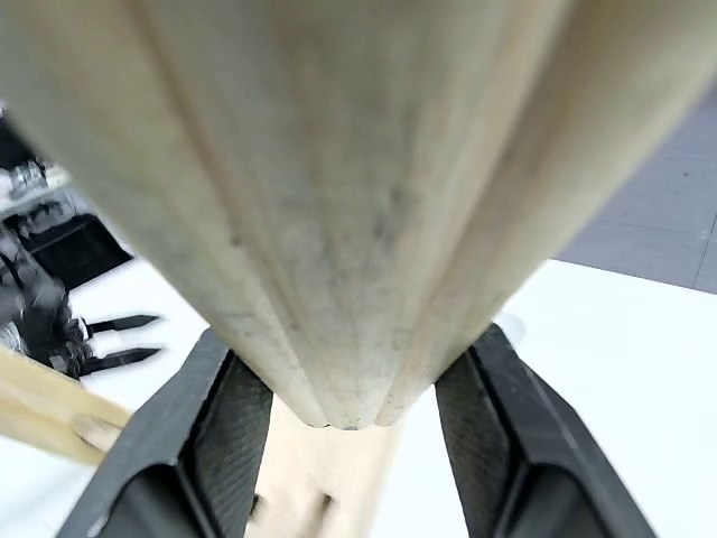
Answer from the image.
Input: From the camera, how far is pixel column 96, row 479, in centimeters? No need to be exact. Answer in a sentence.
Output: From the lens, pixel column 96, row 479 is about 5cm away.
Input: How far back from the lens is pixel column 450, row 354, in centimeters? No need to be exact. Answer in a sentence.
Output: The depth of pixel column 450, row 354 is 7cm.
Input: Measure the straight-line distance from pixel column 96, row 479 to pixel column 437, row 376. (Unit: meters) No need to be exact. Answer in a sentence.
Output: The vector from pixel column 96, row 479 to pixel column 437, row 376 has a length of 0.07m.
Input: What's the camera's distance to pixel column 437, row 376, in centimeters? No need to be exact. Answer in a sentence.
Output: The depth of pixel column 437, row 376 is 8cm.
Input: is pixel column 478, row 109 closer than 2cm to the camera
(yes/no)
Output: No
